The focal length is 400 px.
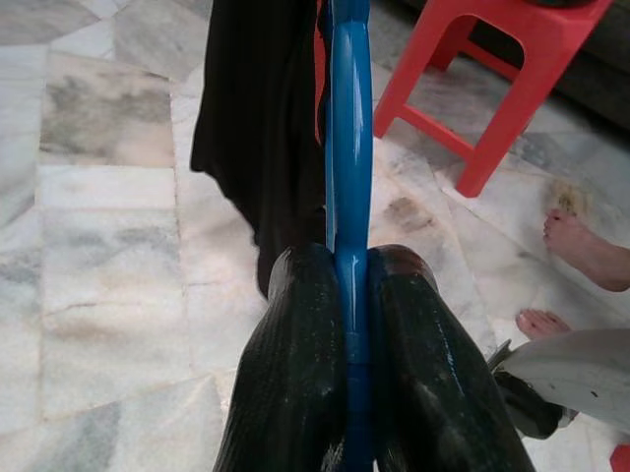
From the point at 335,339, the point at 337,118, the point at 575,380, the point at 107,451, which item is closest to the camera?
the point at 335,339

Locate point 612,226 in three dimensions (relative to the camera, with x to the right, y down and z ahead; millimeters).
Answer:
(756, -21, 1020)

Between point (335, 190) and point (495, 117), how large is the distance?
2.874ft

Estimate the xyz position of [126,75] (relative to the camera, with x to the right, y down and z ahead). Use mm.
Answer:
(-505, -414, 1015)

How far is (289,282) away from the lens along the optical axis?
0.075 meters

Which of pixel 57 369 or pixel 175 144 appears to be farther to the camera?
pixel 175 144

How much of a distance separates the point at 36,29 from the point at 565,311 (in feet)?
4.984

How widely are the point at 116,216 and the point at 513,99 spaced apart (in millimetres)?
869

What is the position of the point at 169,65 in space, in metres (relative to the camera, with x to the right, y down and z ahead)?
(-0.402, -0.450, 1.041)

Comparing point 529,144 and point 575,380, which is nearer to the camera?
point 575,380

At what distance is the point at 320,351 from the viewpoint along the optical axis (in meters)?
0.060

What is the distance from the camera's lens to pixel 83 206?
2.805ft

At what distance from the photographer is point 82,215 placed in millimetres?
845

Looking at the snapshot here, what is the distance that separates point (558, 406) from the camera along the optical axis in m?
0.425

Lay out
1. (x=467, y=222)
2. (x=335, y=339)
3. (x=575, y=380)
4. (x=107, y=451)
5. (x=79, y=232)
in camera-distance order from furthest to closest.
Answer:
(x=467, y=222), (x=79, y=232), (x=107, y=451), (x=575, y=380), (x=335, y=339)

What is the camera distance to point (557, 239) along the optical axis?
33.98 inches

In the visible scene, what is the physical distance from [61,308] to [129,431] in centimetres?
27.3

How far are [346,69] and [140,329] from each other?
79.6cm

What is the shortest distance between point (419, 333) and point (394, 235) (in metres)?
0.886

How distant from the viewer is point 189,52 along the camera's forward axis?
3.500 feet

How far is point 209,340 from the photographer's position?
774 millimetres

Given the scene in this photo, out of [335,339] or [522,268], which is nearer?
[335,339]

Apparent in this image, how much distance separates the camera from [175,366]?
0.746m
